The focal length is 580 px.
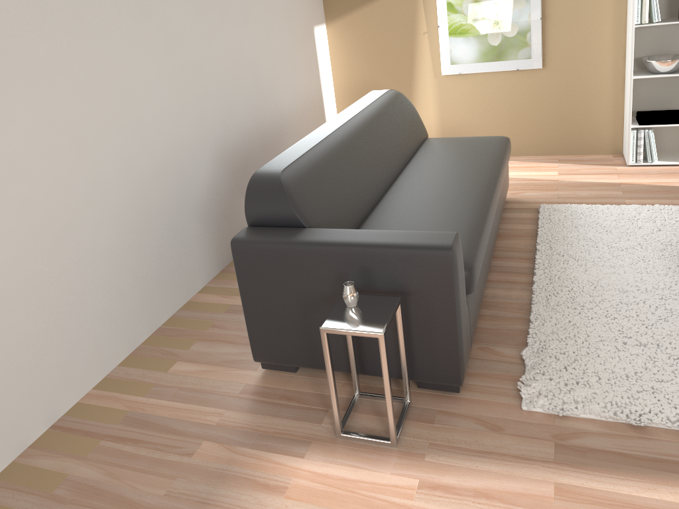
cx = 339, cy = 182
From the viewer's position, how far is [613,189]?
4.08 meters

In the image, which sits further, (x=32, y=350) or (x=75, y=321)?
(x=75, y=321)

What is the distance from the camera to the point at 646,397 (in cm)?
209

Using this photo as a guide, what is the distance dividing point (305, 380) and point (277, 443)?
36 centimetres

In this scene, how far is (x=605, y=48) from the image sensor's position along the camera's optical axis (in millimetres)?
4539

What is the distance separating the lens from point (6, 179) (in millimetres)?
2217

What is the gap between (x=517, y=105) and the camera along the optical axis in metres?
4.90

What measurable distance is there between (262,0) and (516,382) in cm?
303

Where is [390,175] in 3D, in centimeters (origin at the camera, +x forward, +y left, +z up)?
(329, -29, 4)

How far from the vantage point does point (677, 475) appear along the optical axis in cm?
181

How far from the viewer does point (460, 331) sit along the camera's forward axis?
7.08 feet

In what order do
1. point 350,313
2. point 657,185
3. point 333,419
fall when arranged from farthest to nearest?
point 657,185 > point 333,419 > point 350,313

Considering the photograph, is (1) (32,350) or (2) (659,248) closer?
(1) (32,350)

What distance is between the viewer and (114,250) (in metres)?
2.75

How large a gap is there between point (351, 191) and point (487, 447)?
126 centimetres

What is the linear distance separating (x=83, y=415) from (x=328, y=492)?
1.16 m

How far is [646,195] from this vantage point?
154 inches

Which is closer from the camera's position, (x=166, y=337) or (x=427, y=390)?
(x=427, y=390)

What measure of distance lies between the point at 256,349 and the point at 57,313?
0.85 meters

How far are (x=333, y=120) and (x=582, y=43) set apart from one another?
2406 millimetres

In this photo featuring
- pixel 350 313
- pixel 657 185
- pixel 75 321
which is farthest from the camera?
pixel 657 185

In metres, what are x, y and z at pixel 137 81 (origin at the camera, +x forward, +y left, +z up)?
(2.91, 1.01, 0.50)

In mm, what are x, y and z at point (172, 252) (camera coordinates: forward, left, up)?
(3163, 904, -379)
